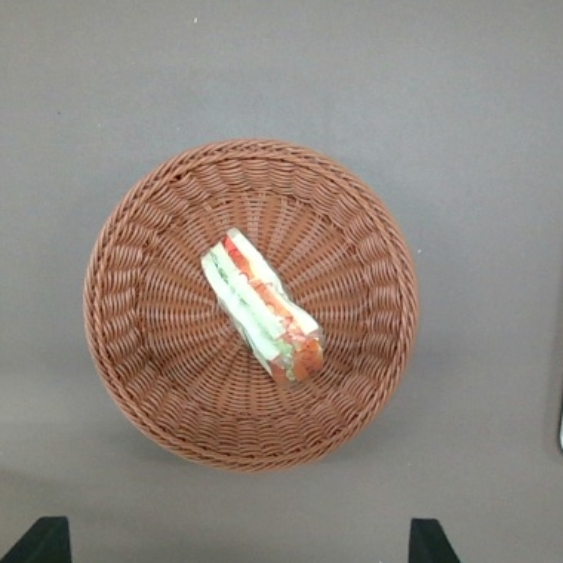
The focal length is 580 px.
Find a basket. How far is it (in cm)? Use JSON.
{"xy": [142, 365], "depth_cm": 54.3}
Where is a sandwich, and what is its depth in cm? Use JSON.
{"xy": [261, 305], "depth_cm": 45.6}
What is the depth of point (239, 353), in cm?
54.9
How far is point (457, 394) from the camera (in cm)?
57.4
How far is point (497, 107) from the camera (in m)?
0.526
